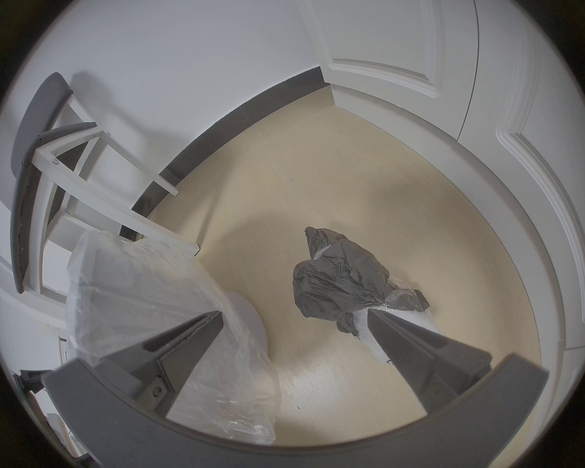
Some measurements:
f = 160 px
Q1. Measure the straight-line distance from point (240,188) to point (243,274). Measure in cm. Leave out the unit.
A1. 23.4

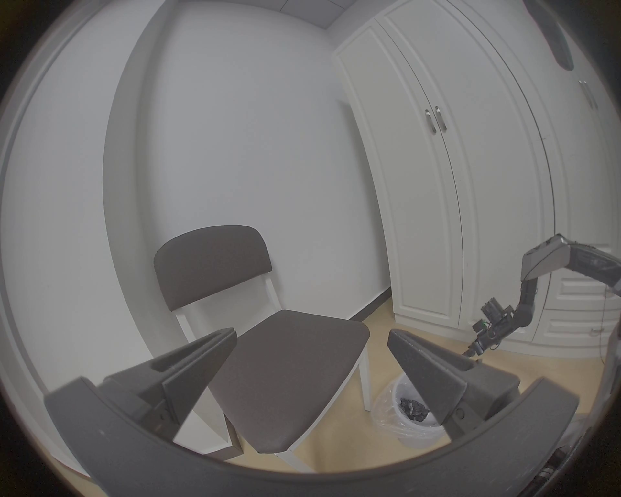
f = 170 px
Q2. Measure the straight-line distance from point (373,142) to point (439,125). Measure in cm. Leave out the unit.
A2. 34.5

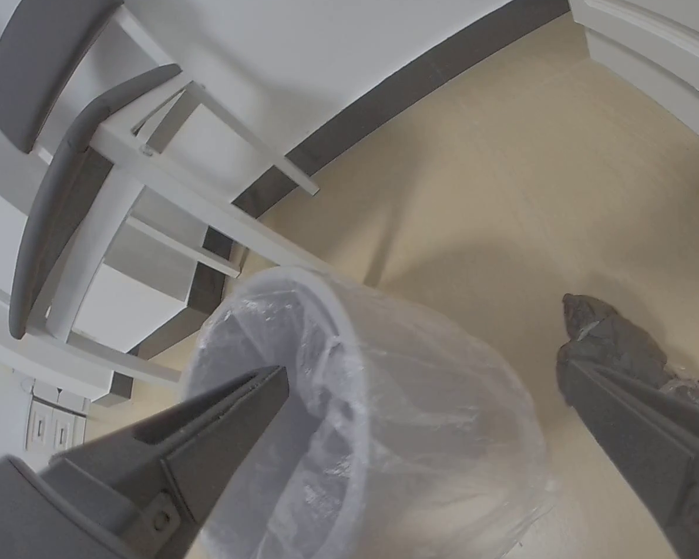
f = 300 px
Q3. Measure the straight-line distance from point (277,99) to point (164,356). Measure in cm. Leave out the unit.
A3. 96.1

